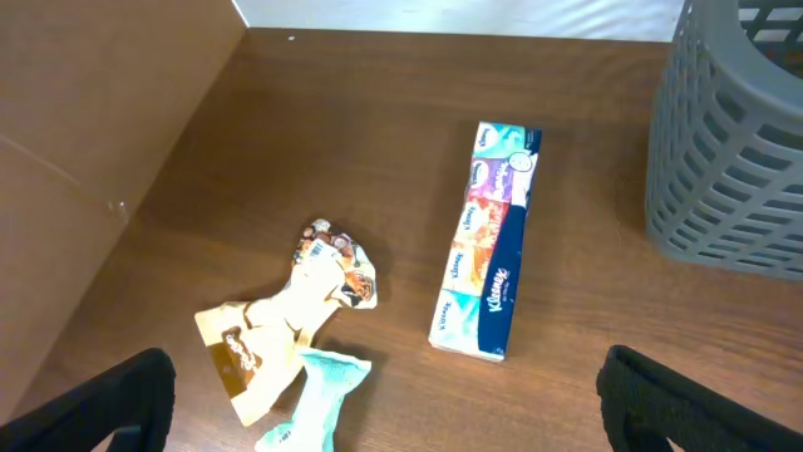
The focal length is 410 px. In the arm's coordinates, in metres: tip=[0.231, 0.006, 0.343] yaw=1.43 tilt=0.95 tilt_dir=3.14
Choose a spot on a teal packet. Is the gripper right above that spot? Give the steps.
Teal packet: at (339, 371)
Spot straight below the gripper: (468, 421)
Error right in the image ≈ -0.131 m
Error up in the image ≈ 0.048 m
Image right, in the arm's axes = (cos(yaw), sin(yaw)) = (cos(1.43), sin(1.43)) = (0.140, 0.990)
Image up, in the arm's axes = (-sin(yaw), cos(yaw)) = (-0.990, 0.140)
Move = error right × image right + error up × image up = -0.131 × (0.140, 0.990) + 0.048 × (-0.990, 0.140) = (-0.066, -0.123) m
Target = tip + move = (0.231, 0.006) + (-0.066, -0.123) = (0.165, -0.117) m
Length of the move = √((-0.066)² + (-0.123)²) = 0.140 m
Lined up (within 0.02 m)? 0.140 ≥ 0.02, so no
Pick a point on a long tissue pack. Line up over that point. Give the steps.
Long tissue pack: at (472, 320)
Spot straight below the gripper: (468, 421)
Error right in the image ≈ 0.012 m
Error up in the image ≈ 0.088 m
Image right, in the arm's axes = (cos(yaw), sin(yaw)) = (cos(1.43), sin(1.43)) = (0.140, 0.990)
Image up, in the arm's axes = (-sin(yaw), cos(yaw)) = (-0.990, 0.140)
Move = error right × image right + error up × image up = 0.012 × (0.140, 0.990) + 0.088 × (-0.990, 0.140) = (-0.085, 0.024) m
Target = tip + move = (0.231, 0.006) + (-0.085, 0.024) = (0.146, 0.030) m
Length of the move = √((-0.085)² + 0.024²) = 0.088 m
Lined up already (within 0.02 m)? 0.088 ≥ 0.02, so no
